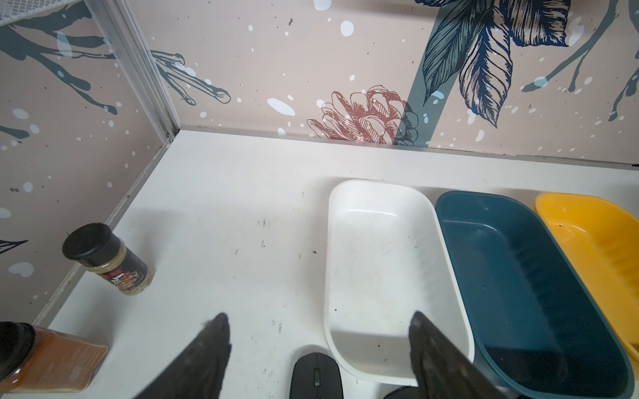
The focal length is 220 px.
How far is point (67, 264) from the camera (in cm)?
35.4
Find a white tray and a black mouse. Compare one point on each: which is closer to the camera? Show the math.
White tray: pixel (389, 269), depth ≈ 34.4 cm
Black mouse: pixel (316, 380), depth ≈ 24.2 cm
Comparison: 24.2 < 34.4
Closer: black mouse
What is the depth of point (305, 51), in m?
0.435
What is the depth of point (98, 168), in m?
0.395
